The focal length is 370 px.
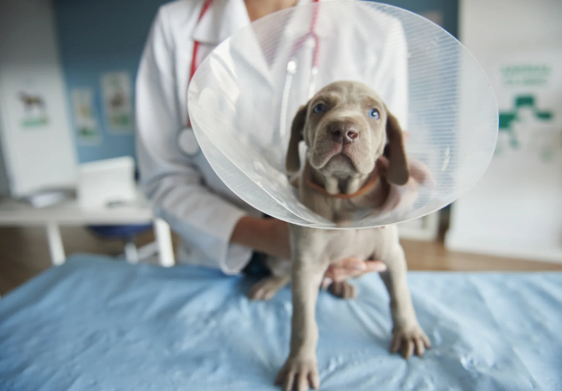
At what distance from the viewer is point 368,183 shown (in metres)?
0.61

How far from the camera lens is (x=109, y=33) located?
3.79m

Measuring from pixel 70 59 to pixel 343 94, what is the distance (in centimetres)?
443

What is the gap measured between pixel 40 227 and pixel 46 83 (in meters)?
1.60

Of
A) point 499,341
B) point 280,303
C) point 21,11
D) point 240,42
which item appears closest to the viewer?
point 240,42

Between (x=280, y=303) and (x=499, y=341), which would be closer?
(x=499, y=341)

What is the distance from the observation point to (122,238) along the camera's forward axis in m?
2.49

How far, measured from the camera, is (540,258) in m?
2.43

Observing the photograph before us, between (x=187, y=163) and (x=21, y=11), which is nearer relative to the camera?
(x=187, y=163)

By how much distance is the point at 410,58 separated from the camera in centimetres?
59

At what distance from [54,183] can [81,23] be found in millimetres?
1748

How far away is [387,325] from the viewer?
0.78m

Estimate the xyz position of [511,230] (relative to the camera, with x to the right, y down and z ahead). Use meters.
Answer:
(1.61, 0.24, 2.55)

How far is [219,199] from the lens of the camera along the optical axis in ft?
2.98

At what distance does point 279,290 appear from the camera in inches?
36.6

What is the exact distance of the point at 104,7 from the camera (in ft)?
12.3

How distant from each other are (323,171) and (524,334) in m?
0.55

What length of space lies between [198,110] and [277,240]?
340 mm

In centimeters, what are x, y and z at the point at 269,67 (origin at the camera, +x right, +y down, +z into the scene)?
(-2, -22, 64)

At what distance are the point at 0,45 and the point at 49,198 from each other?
2.49 metres

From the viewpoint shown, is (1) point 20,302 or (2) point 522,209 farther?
(2) point 522,209

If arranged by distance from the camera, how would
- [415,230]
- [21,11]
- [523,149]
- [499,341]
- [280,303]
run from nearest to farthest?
1. [499,341]
2. [280,303]
3. [523,149]
4. [415,230]
5. [21,11]

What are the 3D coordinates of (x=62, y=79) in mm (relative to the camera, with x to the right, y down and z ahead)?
(-2448, -1300, 4098)
